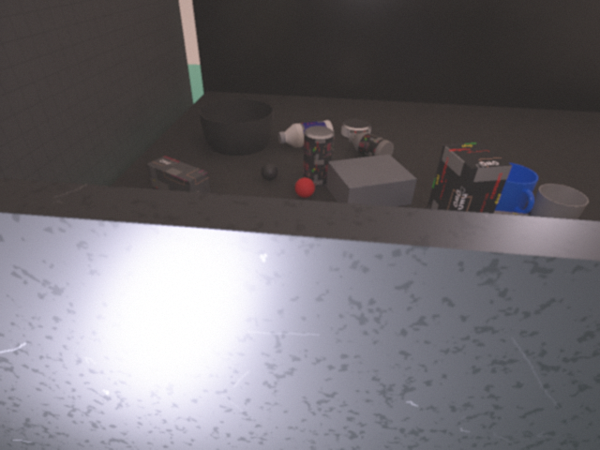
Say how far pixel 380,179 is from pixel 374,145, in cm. 20.9
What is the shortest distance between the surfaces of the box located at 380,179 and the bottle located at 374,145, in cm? 6.4
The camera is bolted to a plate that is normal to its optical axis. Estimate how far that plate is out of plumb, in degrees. 36
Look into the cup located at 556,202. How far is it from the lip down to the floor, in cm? 5.9
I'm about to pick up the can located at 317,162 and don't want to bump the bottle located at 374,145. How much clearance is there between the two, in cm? 13.9
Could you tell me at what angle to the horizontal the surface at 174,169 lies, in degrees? 1
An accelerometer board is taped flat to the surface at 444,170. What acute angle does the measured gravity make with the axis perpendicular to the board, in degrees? 90
